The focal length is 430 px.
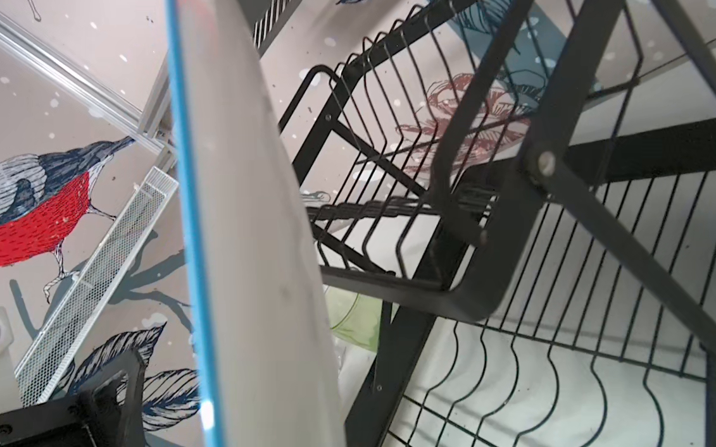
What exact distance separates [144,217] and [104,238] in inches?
2.83

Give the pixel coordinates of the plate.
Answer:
(263, 249)

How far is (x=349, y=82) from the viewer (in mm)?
409

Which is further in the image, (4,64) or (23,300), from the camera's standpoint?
(4,64)

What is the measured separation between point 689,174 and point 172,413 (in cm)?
78.7

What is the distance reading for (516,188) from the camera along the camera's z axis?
14.9cm

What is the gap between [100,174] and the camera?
0.759 metres

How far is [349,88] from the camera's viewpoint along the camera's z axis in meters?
0.410

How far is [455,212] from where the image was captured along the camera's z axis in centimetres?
13.7

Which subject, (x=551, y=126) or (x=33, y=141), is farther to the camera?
(x=33, y=141)

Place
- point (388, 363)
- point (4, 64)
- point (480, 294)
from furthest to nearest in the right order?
point (4, 64) > point (388, 363) > point (480, 294)

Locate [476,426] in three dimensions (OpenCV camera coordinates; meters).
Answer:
(0.102, 0.167, 0.384)

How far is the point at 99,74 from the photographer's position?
0.753 meters

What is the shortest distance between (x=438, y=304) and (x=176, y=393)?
75.0 cm

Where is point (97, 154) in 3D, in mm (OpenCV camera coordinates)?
(-496, -123, 763)

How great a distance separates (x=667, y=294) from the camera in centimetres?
18.9

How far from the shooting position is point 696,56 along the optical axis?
7.96 inches

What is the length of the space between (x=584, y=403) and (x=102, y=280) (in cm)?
68.6
